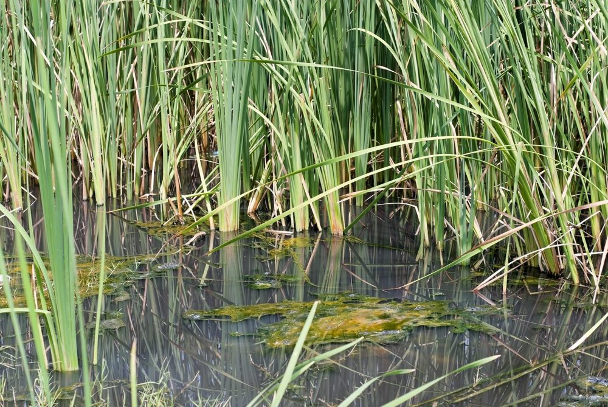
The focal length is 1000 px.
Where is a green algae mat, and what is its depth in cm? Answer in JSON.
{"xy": [352, 318], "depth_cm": 182.3}
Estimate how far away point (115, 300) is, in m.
1.902
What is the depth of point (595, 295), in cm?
191.4
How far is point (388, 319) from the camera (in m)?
1.822
